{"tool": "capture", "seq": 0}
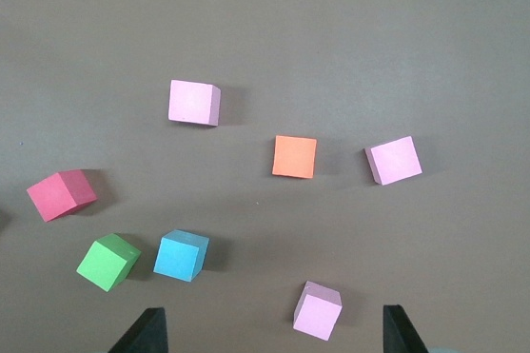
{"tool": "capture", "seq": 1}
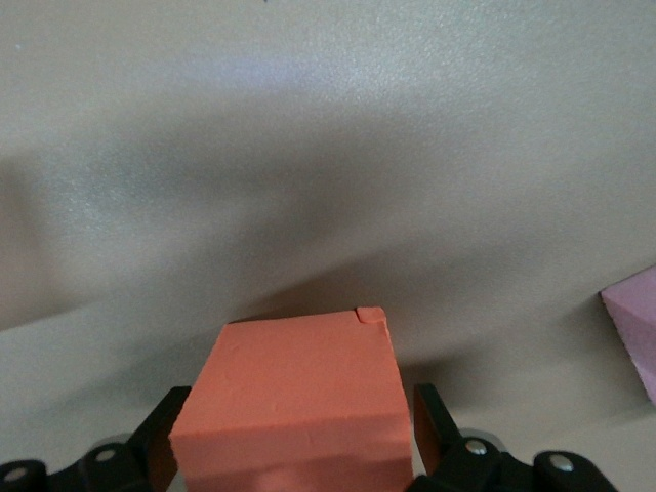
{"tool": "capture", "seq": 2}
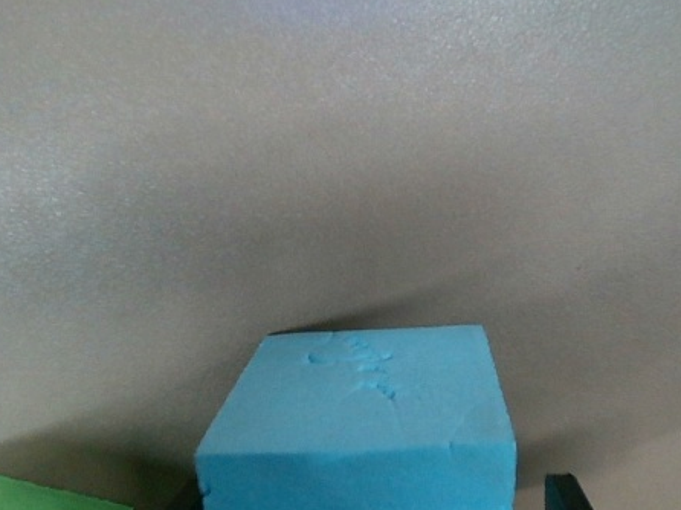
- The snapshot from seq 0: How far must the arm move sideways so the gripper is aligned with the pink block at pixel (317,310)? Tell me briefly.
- 4.2 cm right, approximately.
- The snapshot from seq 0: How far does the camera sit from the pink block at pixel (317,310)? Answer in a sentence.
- That's 57.3 cm.
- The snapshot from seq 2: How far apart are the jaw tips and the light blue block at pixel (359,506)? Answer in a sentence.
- That's about 5.3 cm.
